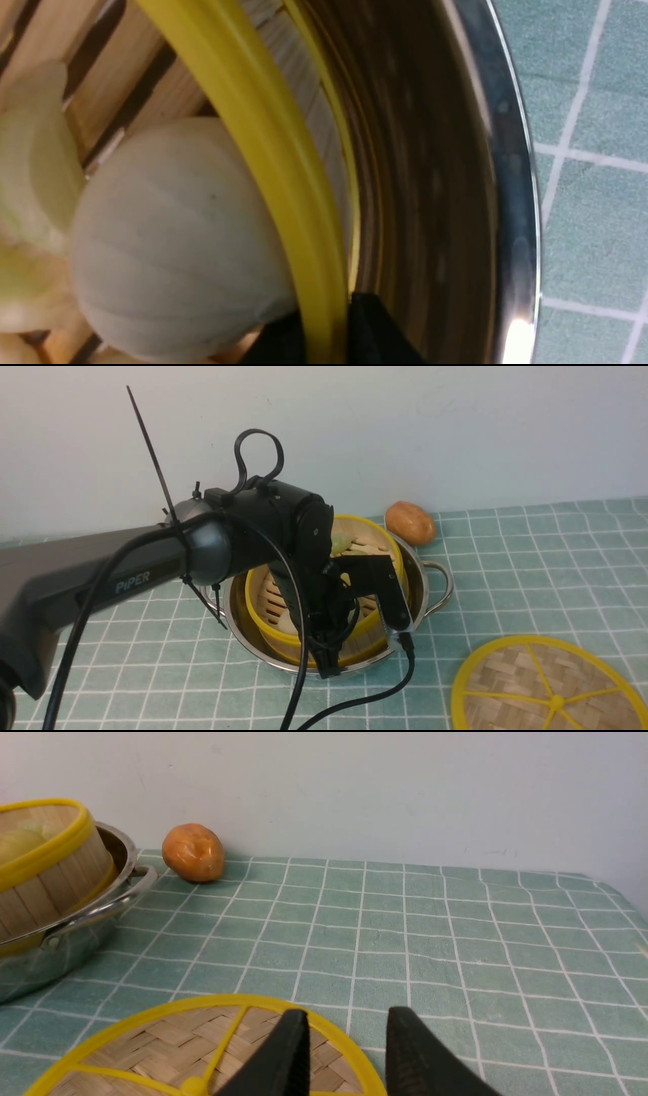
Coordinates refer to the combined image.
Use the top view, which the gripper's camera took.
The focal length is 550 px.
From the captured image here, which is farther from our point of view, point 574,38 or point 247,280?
point 574,38

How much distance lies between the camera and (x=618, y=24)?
0.156 meters

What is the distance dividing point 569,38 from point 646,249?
0.068 metres

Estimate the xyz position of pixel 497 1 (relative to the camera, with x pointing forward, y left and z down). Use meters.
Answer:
(0.160, -0.049, -0.051)

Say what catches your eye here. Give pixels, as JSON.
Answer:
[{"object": "steamer", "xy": [252, 111]}]

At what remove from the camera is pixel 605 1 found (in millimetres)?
156

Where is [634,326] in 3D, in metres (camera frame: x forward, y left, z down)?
(0.174, -0.097, 0.045)

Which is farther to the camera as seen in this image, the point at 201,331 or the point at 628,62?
the point at 628,62

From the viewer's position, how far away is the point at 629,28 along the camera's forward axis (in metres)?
0.156

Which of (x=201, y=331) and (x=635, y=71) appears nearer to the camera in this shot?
(x=201, y=331)

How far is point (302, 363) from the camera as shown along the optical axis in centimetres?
8.8

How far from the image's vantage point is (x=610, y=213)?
0.550ft

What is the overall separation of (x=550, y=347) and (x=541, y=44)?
0.095m

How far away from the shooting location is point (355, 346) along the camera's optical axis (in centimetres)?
9.7

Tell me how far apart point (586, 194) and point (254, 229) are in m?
0.116

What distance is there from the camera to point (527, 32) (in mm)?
160

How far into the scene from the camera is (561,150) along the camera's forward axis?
0.166 m

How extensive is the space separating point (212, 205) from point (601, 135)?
0.122m
